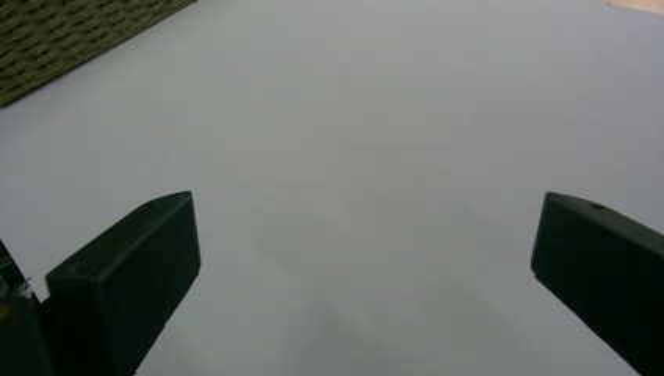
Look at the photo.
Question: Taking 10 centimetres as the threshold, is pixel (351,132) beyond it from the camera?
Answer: yes

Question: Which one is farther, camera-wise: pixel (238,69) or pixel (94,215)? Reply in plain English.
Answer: Comparing pixel (94,215) and pixel (238,69), the more distant object is pixel (238,69).

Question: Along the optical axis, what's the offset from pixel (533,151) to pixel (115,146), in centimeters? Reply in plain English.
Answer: From the viewpoint, pixel (115,146) is farther than pixel (533,151) by approximately 5.0 centimetres.

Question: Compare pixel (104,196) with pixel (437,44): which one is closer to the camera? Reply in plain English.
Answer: Of pixel (104,196) and pixel (437,44), the one in front from the camera's view is pixel (104,196).

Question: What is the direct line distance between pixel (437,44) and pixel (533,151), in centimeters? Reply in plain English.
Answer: From pixel (437,44) to pixel (533,151) it is 14.2 centimetres.

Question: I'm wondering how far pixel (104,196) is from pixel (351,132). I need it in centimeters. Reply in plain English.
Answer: Pixel (351,132) and pixel (104,196) sit about 19.7 centimetres from each other.

